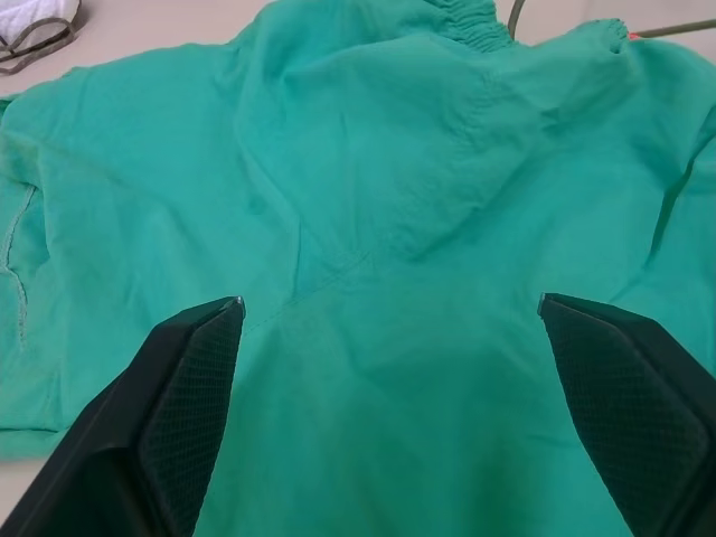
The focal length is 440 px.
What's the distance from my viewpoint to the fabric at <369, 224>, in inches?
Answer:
around 7.2in
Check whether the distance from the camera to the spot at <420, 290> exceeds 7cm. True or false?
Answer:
true
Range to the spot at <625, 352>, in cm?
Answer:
around 7.2cm
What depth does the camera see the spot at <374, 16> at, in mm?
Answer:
around 232mm
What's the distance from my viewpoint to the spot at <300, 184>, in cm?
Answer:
around 20.4cm
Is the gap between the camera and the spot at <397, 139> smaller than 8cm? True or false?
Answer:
false
